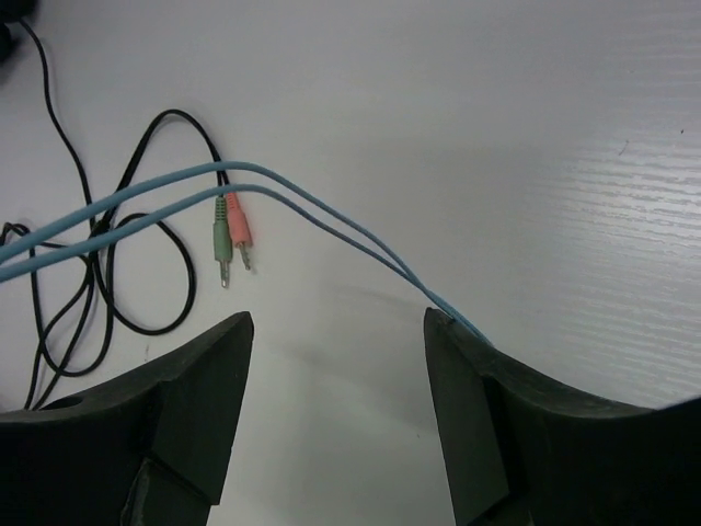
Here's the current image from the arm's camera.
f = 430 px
Where along the depth axis is the spot at <217, 460>, counting from the camera (cm)?
=> That's 11.3cm.
Where along the depth axis is the spot at <667, 139>, counting from the camera (cm)?
=> That's 13.9cm.
Where along the depth axis is the spot at <296, 233>, counting from the camera (cm)?
=> That's 20.7cm.
Where along the depth axis is the spot at <113, 486>, counting from the camera (cm)?
=> That's 6.5cm.
